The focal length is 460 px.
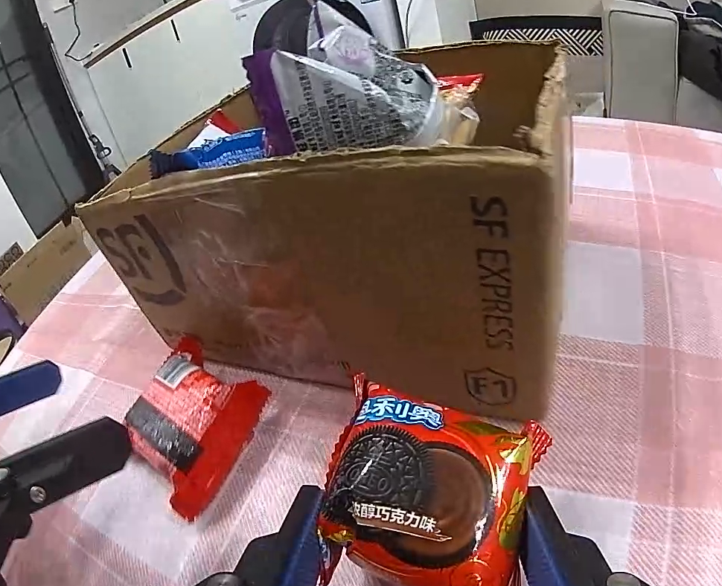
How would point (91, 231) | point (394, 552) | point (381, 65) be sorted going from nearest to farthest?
1. point (394, 552)
2. point (381, 65)
3. point (91, 231)

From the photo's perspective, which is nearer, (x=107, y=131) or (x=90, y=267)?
(x=90, y=267)

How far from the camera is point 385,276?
14.9 cm

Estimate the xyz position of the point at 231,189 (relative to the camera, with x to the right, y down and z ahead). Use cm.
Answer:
(-4.5, -3.7, 15.2)

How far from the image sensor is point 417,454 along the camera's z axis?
0.11 m

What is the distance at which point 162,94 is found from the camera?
7.917 feet

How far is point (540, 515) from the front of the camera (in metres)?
0.09

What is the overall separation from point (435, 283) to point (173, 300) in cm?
14.6

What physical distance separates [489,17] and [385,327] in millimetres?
2465

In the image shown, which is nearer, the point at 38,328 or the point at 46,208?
the point at 38,328

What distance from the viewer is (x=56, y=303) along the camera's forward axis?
1.408 feet

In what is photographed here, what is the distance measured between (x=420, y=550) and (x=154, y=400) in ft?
0.54

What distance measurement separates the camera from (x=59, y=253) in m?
1.41

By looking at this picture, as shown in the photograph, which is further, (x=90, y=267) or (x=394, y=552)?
(x=90, y=267)

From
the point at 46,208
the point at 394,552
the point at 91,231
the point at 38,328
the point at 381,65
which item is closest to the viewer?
the point at 394,552

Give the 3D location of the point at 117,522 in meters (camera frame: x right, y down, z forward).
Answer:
(-0.129, 0.107, 0.187)

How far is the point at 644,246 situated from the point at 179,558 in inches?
12.18

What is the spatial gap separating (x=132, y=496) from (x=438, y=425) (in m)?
0.18

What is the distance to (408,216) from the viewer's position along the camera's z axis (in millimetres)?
129

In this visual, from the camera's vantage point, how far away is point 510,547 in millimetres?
92

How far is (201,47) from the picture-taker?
2.09 metres

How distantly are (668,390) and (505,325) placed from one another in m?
0.10

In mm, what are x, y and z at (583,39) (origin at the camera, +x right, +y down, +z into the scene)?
(1003, -1311, 1809)
